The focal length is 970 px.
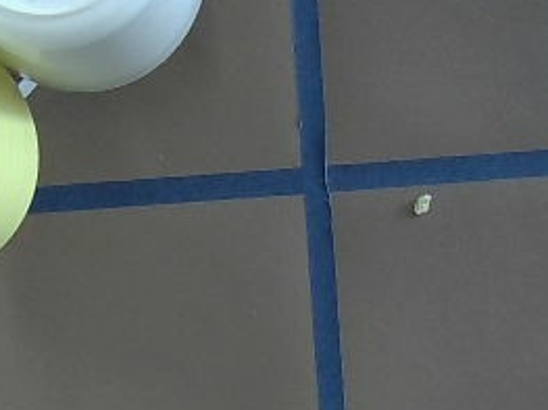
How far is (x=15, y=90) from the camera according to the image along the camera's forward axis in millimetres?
269

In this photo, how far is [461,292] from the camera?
0.365 m

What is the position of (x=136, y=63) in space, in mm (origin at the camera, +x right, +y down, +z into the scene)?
(-35, -35, 248)

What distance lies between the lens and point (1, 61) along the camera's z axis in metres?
0.258

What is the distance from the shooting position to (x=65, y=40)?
0.214 m

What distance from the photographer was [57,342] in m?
0.352

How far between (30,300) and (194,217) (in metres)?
0.068

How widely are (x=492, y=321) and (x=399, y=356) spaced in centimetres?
3.8

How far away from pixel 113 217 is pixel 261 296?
0.203 feet

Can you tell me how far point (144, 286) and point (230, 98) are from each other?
7.5cm

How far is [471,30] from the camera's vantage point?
0.369 meters

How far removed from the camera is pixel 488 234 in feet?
1.202

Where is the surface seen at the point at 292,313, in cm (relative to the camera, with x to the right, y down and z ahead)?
(0.7, 4.0, 35.9)

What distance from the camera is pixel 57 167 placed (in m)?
0.355

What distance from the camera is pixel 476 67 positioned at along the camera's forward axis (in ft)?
1.210

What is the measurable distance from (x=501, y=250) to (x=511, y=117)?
0.162ft

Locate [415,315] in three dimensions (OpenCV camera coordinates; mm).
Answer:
(53, 41, 363)
